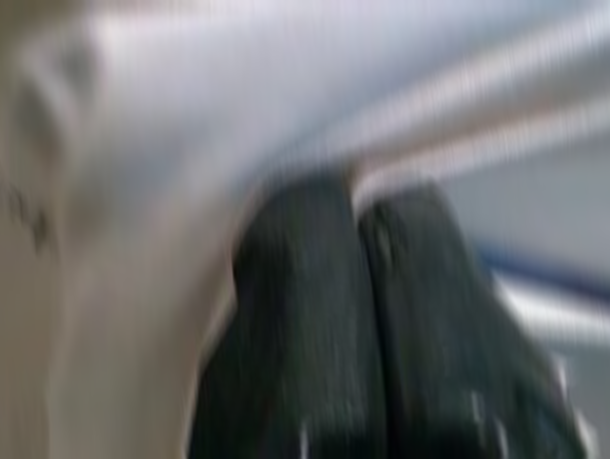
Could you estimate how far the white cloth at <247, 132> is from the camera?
About 0.094 m
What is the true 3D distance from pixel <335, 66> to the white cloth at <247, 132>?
About 0.014 m
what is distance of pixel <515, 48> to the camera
About 0.096 m
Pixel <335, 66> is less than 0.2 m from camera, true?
Yes
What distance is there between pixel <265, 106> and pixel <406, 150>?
About 0.019 m
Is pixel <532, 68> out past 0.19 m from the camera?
No
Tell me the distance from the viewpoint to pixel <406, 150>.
About 0.096 m
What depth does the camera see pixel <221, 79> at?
About 0.092 m
